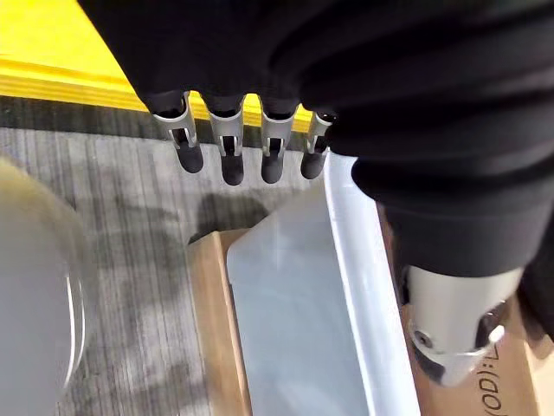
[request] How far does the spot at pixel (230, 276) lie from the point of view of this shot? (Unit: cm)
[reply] It's about 47.5 cm away.
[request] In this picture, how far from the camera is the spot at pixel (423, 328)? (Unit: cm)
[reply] Roughly 6.2 cm from the viewpoint.
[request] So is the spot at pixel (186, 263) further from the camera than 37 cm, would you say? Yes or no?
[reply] yes
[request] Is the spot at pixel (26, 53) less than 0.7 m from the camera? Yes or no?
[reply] yes
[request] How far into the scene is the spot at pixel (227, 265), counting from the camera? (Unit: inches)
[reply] 19.0 in, roughly.
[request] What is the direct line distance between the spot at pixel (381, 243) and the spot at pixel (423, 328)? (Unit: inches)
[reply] 4.4 in or so.
